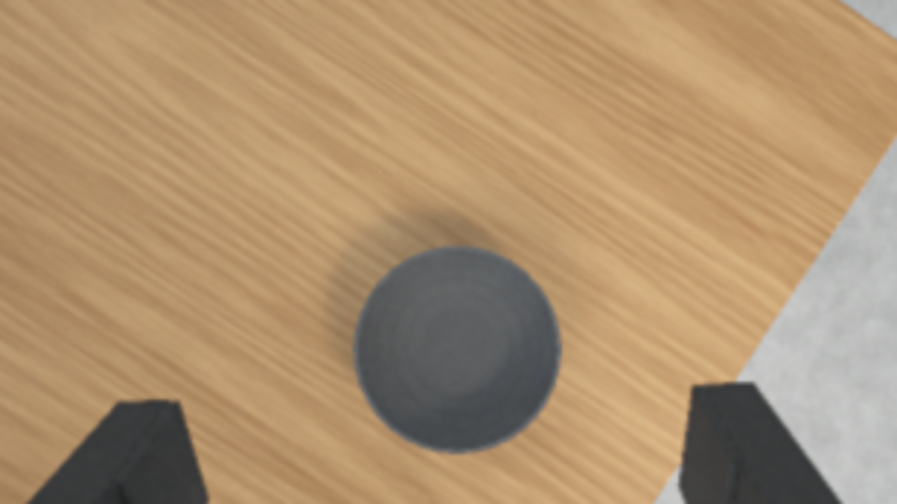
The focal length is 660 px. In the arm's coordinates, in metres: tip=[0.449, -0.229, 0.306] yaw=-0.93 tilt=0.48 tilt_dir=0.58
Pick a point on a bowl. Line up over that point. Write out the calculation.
Bowl: pixel (458, 351)
Spot straight below the gripper: (462, 341)
Gap right in the picture ≈ -0.003 m
Gap up in the picture ≈ -0.007 m
Picture right, in the arm's axes = (cos(yaw), sin(yaw)) = (cos(-0.93), sin(-0.93)) = (0.598, -0.802)
Picture up, in the arm's axes = (-sin(yaw), cos(yaw)) = (0.802, 0.598)
Move = gap right * picture right + gap up * picture up = -0.003 * (0.598, -0.802) + (-0.007) * (0.802, 0.598) = (-0.007, -0.002) m
Target = tip + move = (0.449, -0.229) + (-0.007, -0.002) = (0.442, -0.231) m
Distance to move = sqrt((-0.007)^2 + (-0.002)^2) = 0.007 m
Lined up before moving (within 0.02 m)? 0.007 < 0.02, so yes
